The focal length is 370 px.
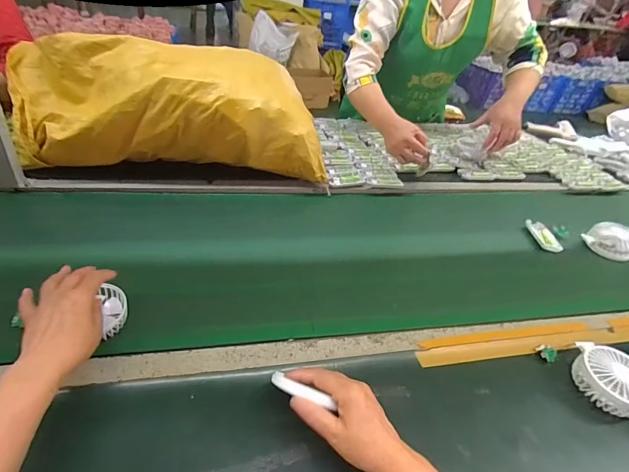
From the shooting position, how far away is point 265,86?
0.789 metres

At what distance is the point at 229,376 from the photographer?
46.4 cm

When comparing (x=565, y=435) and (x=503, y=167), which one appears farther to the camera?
(x=503, y=167)

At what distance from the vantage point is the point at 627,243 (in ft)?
2.665

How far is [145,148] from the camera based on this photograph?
0.745 m

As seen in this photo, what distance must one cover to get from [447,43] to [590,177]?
21.07 inches

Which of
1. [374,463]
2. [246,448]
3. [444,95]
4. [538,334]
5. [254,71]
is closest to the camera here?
[374,463]

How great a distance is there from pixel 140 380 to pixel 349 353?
0.279 meters

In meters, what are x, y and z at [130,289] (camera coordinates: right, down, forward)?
(-0.288, 0.083, 0.548)

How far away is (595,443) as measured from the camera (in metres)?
0.501

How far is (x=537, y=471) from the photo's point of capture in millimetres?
457

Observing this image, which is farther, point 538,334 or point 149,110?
point 149,110

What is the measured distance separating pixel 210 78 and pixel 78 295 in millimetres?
522

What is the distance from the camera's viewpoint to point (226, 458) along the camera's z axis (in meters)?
0.406

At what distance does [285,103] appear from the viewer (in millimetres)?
798

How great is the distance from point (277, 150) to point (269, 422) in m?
0.542

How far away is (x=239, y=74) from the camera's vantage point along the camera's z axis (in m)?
0.772

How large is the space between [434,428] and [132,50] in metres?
0.865

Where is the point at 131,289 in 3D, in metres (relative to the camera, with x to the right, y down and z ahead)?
(-0.286, 0.083, 0.549)

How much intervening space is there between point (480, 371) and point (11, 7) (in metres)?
1.304

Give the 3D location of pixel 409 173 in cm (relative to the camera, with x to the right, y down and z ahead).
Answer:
(24.2, -16.2, 98.2)

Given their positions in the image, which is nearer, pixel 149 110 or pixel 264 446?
pixel 264 446

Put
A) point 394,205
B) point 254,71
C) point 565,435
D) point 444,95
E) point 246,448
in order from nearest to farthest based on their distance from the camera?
point 246,448 → point 565,435 → point 254,71 → point 394,205 → point 444,95
